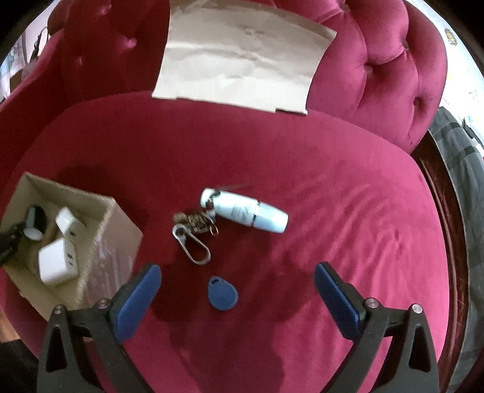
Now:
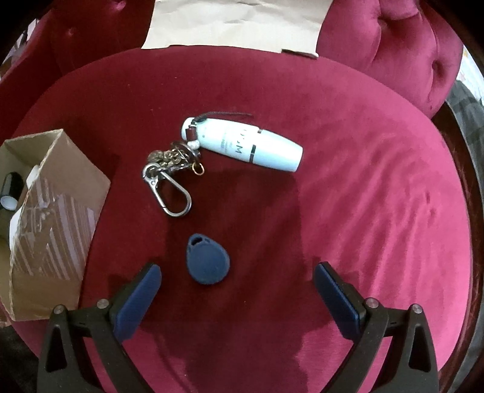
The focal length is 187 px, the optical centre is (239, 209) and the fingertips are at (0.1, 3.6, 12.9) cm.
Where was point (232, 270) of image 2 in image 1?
[239, 300]
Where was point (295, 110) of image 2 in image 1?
[285, 176]
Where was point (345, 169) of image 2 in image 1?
[321, 224]
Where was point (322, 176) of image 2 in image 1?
[302, 232]
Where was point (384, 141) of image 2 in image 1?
[357, 193]
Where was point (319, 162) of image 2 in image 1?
[300, 222]
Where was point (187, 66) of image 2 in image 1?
[196, 128]
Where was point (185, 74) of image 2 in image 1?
[195, 136]
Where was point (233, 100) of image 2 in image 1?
[236, 167]
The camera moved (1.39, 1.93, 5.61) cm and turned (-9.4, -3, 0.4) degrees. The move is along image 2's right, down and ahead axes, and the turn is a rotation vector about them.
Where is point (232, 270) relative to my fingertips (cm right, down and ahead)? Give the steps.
Same point in image 1: (239, 300)
Lens distortion: small
Without the rotation = (239, 300) rotated by (9.4, 3, -0.4) degrees = (249, 265)
Shift in x = 249 - 232 = 17 px
Pixels from centre = 249 - 239 = 10 px
Depth = (focal length * move right - pixels from centre * move ahead) / shift = (187 * 1.39 - 10 * 5.61) / 17 = (259.93 - 56.1) / 17 = 203.83 / 17 = 12.0 cm
Right of the camera ≈ -0.4 cm
Down from the camera ≈ 4.1 cm
Offset = (right, down, depth) - fingertips = (-0.4, 4.1, 12.0) - (0.1, 3.6, 12.9) = (-0.5, 0.5, -0.9) cm
Would closing now pinch that exact spot? yes
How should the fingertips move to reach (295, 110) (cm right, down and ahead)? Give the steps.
Same point in image 1: (285, 176)
Lens distortion: too large to triangulate
Depth by eye ≈ 15.8 cm
Right of the camera ≈ 5.4 cm
Down from the camera ≈ -9.6 cm
Offset = (right, down, depth) - fingertips = (5.4, -9.6, 15.8) - (0.1, 3.6, 12.9) = (5.3, -13.2, 2.9) cm
Would closing now pinch that exact spot? no
